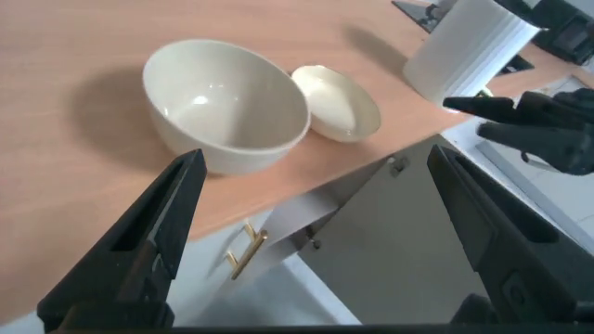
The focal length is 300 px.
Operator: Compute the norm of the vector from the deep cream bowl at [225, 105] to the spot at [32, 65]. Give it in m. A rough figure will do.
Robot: 0.17 m
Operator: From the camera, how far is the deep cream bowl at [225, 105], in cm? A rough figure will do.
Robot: 32 cm
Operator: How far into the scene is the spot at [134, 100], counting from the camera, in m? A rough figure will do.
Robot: 0.29 m
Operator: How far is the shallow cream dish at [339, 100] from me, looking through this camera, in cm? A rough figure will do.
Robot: 44 cm
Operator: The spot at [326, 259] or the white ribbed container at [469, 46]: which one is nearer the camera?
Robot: the white ribbed container at [469, 46]
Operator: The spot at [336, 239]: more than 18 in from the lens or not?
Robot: yes
